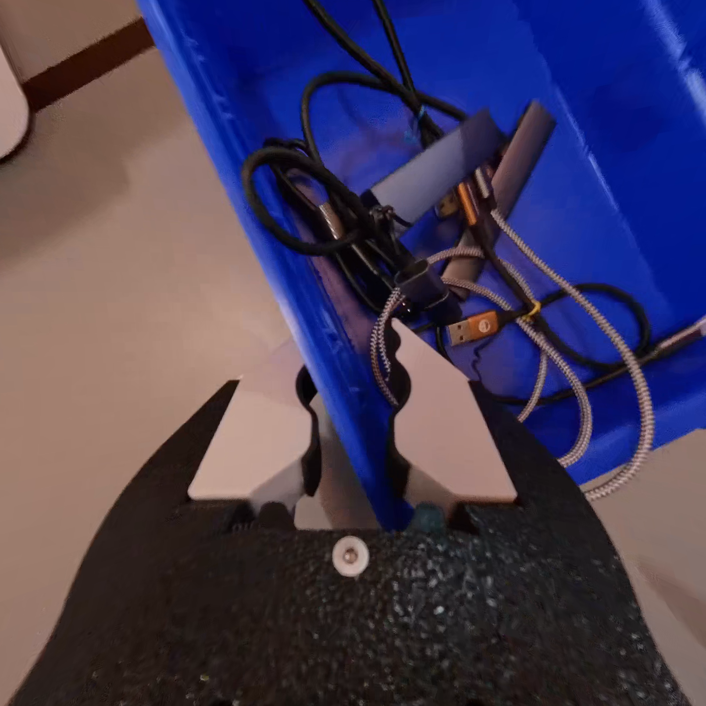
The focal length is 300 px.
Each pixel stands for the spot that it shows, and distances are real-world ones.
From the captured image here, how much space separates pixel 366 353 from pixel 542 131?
167 millimetres

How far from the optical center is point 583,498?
6.3cm

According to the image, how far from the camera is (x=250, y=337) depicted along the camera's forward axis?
7.17 inches

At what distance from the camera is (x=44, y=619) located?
0.174 metres

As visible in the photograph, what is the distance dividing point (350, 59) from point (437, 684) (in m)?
0.265

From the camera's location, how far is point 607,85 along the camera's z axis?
6.49 inches

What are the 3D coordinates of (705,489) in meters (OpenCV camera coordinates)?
(0.216, 0.084, 0.182)

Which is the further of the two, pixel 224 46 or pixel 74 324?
pixel 74 324

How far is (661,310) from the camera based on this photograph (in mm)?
180

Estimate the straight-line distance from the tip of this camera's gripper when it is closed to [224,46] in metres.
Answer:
0.163

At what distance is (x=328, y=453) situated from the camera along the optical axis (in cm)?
18.0

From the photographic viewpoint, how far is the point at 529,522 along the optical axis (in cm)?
5.9

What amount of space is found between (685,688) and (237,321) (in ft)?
1.144

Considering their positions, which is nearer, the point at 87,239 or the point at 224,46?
the point at 224,46

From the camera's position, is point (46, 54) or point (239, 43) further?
point (46, 54)

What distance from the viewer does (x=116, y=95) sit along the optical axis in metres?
0.185

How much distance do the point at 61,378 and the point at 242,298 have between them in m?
0.119

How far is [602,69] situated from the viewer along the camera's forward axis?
0.536 feet

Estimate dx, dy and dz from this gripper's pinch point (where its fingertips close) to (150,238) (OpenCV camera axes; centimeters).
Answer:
(-12.5, -5.6, 3.0)

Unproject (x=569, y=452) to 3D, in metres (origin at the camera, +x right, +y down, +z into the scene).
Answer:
(0.096, 0.044, 0.131)

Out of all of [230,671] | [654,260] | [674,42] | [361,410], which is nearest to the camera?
[230,671]

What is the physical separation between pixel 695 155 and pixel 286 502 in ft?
0.799

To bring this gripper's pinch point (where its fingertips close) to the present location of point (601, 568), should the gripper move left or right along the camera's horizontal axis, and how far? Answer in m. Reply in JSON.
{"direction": "right", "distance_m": 0.044}

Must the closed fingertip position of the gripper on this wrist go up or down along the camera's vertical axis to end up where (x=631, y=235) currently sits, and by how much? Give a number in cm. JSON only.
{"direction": "up", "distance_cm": 5.8}

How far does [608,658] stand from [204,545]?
0.208 feet

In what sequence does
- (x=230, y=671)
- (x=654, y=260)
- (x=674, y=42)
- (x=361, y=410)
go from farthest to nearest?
(x=654, y=260) → (x=674, y=42) → (x=361, y=410) → (x=230, y=671)

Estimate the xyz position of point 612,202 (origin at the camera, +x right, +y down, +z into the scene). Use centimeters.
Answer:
(16.1, -9.3, 18.3)
